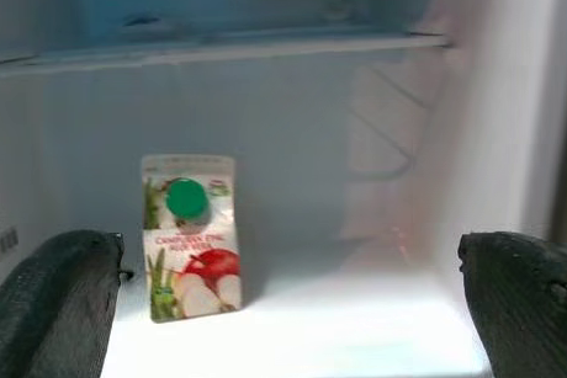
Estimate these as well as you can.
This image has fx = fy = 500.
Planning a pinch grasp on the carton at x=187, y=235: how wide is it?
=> 6.9 centimetres
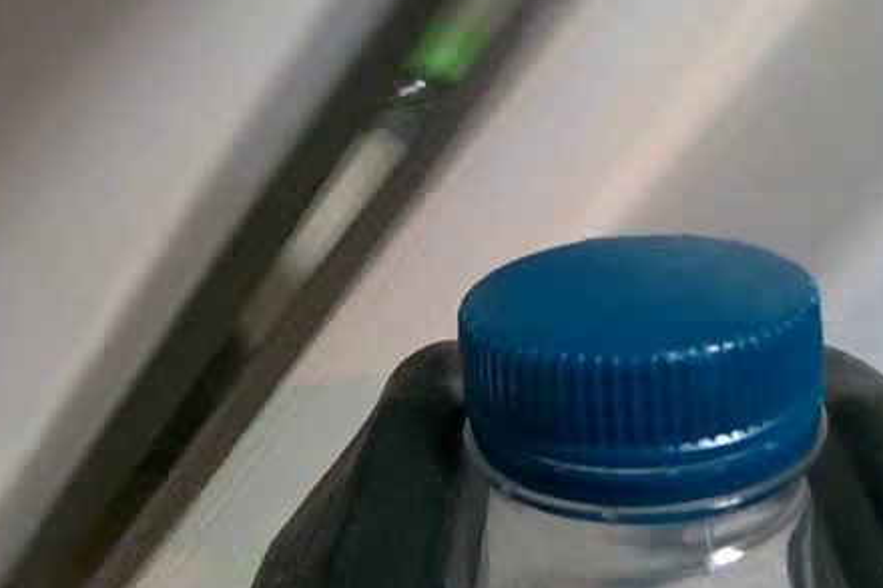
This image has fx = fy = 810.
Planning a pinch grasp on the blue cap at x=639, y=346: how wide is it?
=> 2.9 centimetres
